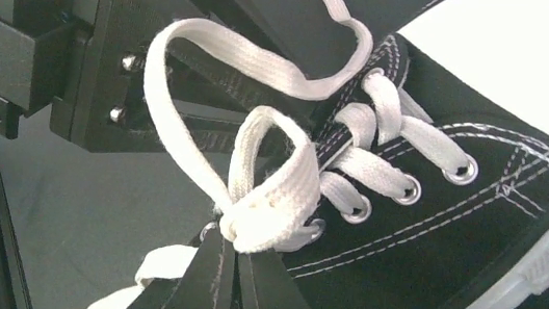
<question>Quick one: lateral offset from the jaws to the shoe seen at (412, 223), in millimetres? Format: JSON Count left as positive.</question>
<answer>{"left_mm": -54}</answer>
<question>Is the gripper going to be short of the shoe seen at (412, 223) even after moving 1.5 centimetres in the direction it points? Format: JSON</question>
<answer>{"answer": true}</answer>
